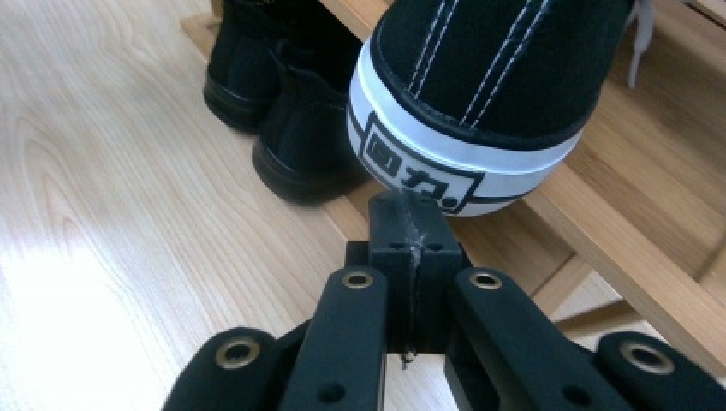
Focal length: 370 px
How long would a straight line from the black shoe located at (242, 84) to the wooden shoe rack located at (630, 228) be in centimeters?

About 27.9 cm.

